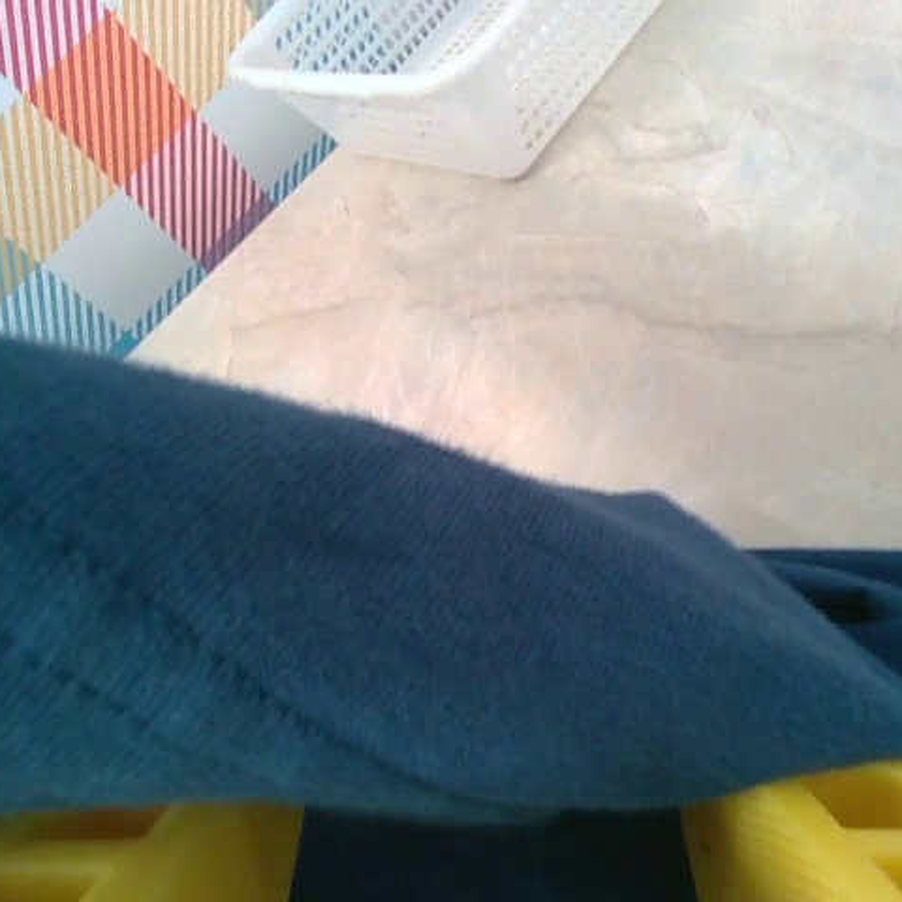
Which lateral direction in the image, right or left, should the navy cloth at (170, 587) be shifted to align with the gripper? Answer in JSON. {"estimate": "right"}
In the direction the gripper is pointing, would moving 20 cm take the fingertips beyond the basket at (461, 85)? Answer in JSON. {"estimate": false}
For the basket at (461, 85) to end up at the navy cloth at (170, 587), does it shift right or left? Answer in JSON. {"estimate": "left"}
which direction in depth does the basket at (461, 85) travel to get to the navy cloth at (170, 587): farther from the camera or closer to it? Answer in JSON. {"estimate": "closer"}
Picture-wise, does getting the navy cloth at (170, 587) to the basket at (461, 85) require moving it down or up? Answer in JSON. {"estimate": "up"}
